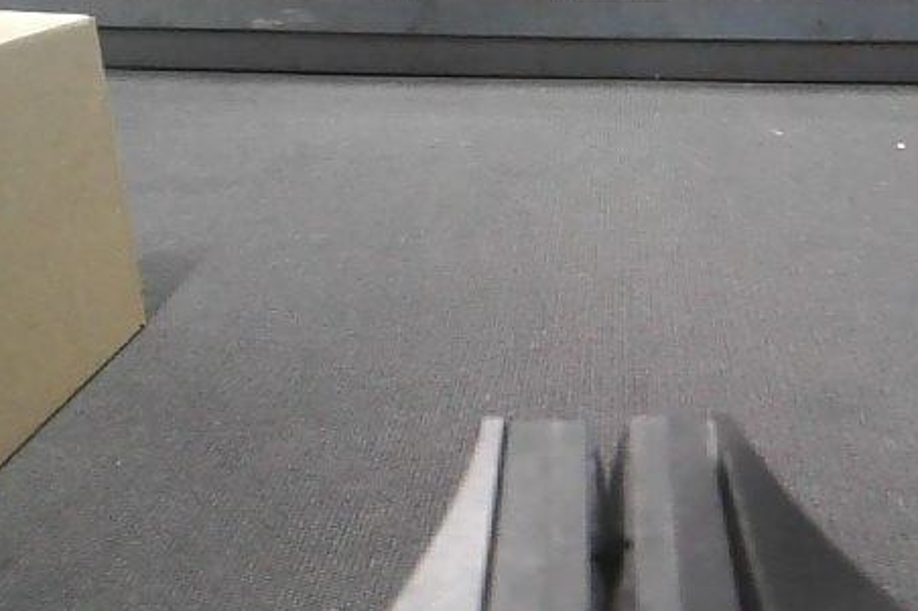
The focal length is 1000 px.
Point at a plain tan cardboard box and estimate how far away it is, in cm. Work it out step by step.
Position in the image: (43, 281)
Endpoints: (45, 15), (45, 419)
Size in pixels = 419 - 15 = 404 px
Actual size: about 17.1 cm
Depth = focal length * actual size / size in pixels = 1000 * 17.1 / 404 = 42.3 cm
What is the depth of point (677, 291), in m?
0.532
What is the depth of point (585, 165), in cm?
73.5
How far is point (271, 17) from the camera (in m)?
0.979
